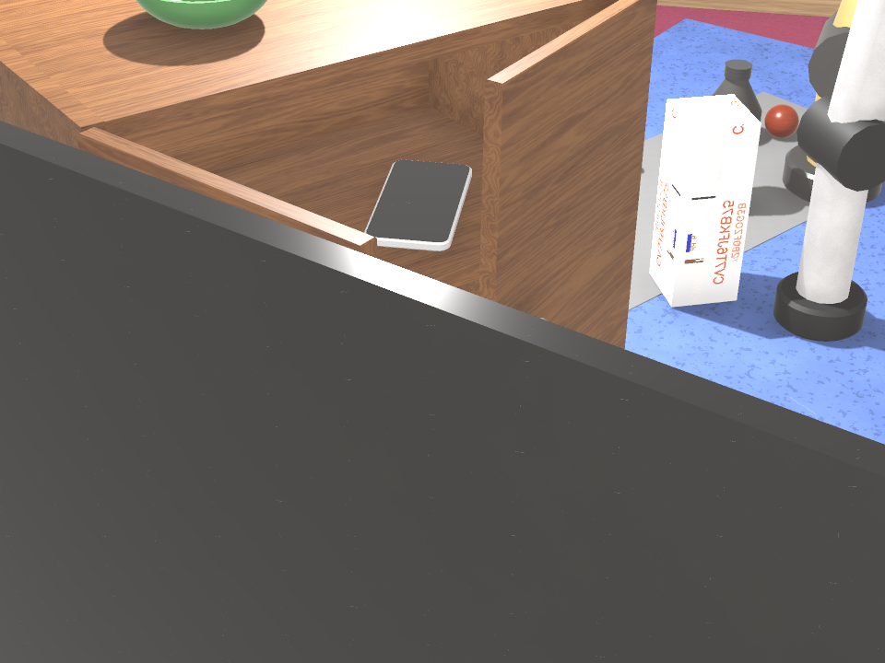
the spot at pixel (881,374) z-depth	1.4 m.
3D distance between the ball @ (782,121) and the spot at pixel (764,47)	0.3 m.
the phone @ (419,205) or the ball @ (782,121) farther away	The ball.
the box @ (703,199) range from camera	1.4 m.
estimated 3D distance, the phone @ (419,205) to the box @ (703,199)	0.4 m.
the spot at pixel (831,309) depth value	1.4 m.
